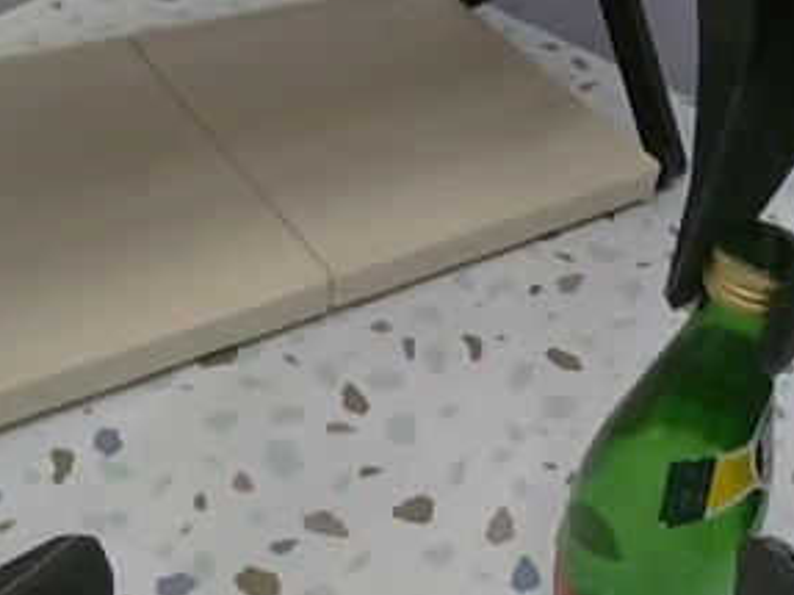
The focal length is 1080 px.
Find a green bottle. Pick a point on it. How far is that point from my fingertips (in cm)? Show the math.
Where the fingertips would meet: at (417, 561), depth ~ 14.8 cm
Green bottle: at (676, 469), depth ~ 34.2 cm
Forward = object depth - fingertip depth = 34.2 - 14.8 = 19.4 cm
Right of the fingertips ~ 7.1 cm
Down from the fingertips ~ 0.3 cm
Straight-line distance = sqrt(forward**2 + right**2 + down**2) = sqrt(19.4**2 + 7.1**2 + 0.3**2) = 20.7 cm
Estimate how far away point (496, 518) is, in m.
0.485
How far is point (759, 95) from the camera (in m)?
0.273
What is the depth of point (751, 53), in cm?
26.4
